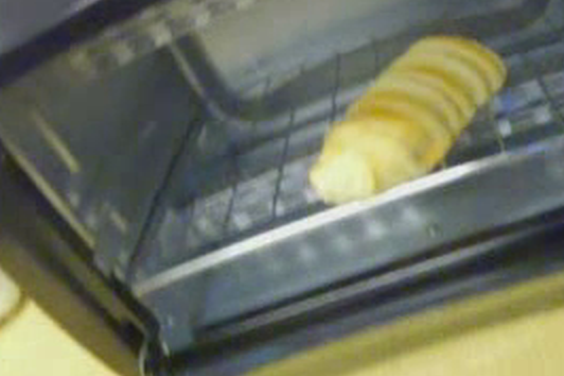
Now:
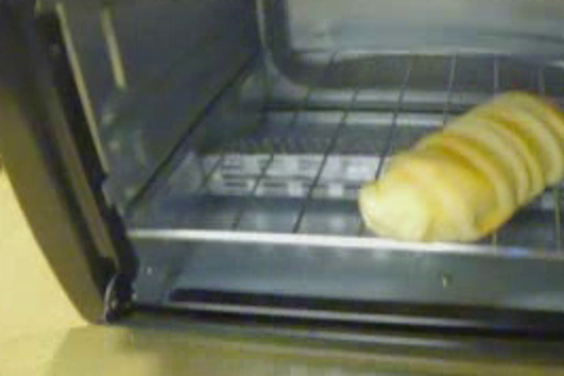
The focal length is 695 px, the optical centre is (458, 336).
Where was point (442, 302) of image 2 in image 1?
[435, 245]
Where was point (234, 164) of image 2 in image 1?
[213, 206]
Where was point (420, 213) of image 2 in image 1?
[364, 170]
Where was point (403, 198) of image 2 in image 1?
[344, 163]
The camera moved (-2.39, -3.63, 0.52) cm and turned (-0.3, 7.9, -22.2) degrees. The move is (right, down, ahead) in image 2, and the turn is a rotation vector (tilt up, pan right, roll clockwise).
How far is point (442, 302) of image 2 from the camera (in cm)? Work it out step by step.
In image 1: (435, 245)
Lens distortion: too large to triangulate
Depth ≈ 27.8 cm
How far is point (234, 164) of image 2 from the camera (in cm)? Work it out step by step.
In image 1: (213, 206)
Lens distortion: too large to triangulate
Depth ≈ 32.6 cm
